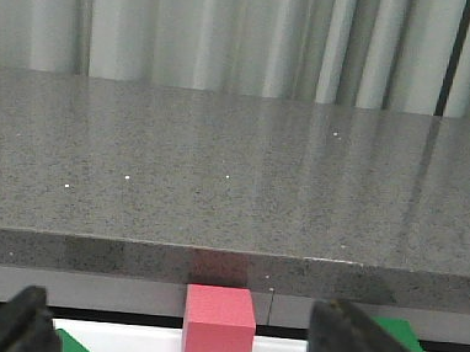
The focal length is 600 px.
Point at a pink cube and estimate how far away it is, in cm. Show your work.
Position in the image: (219, 328)
Edge pixels: (184, 330), (252, 336)
Size in pixels = √((252 - 184)² + (336 - 330)²) = 68 px
True size ≈ 6.0 cm
Depth = focal length × true size / size in pixels = 600 × 6.0 / 68 = 52.9 cm
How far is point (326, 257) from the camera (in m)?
0.580
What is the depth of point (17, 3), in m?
1.108
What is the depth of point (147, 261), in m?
0.578
